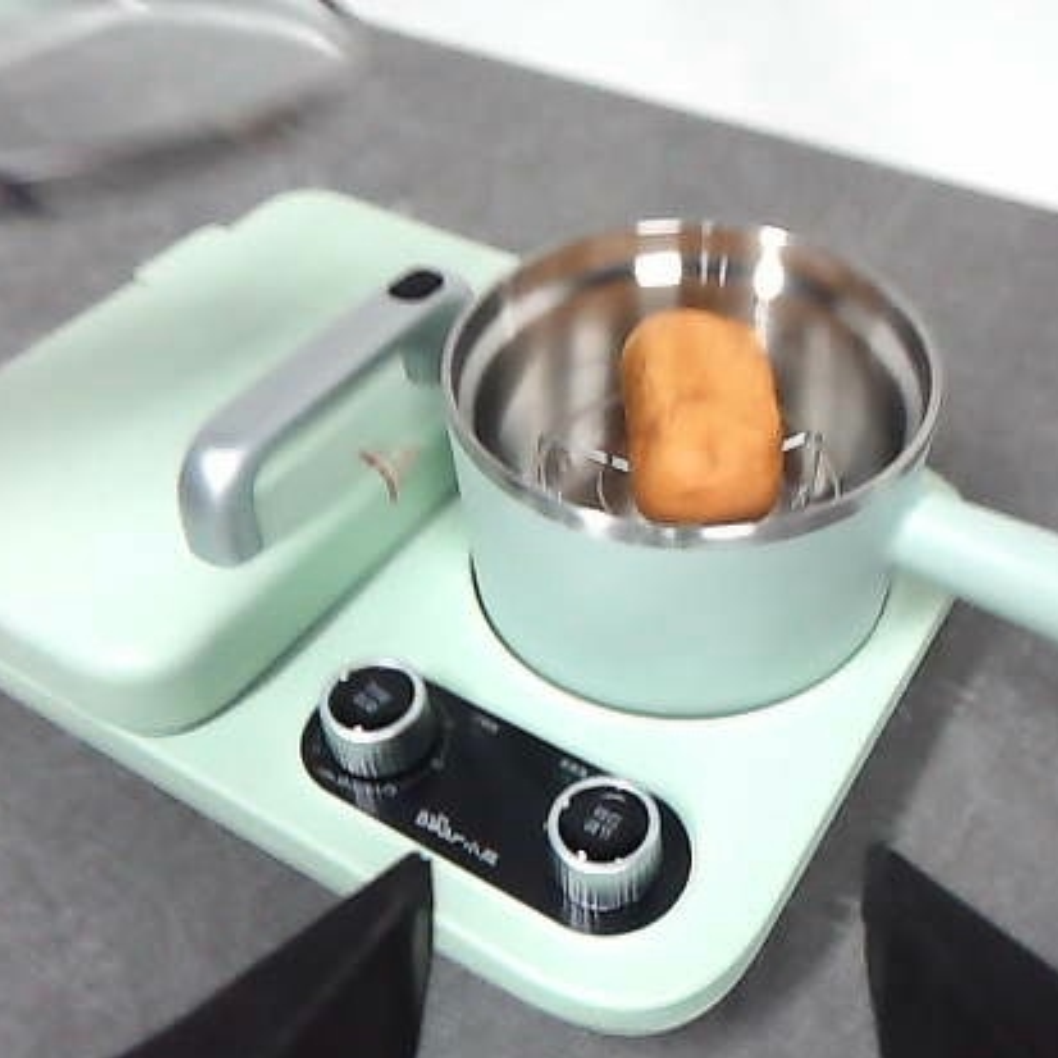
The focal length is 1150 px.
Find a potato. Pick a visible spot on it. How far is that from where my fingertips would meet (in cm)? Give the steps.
Where the fingertips would meet: at (655, 888), depth ≈ 12.3 cm
Potato: at (700, 416), depth ≈ 35.6 cm
Forward = object depth - fingertip depth = 35.6 - 12.3 = 23.3 cm
Right of the fingertips ≈ 1.6 cm
Down from the fingertips ≈ -9.0 cm
Total distance = √(forward² + right² + down²) = √(23.3² + 1.6² + (-9.0)²) = 25.0 cm
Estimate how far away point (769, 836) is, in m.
0.352
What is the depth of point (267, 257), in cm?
50.1
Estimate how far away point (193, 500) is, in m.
0.364
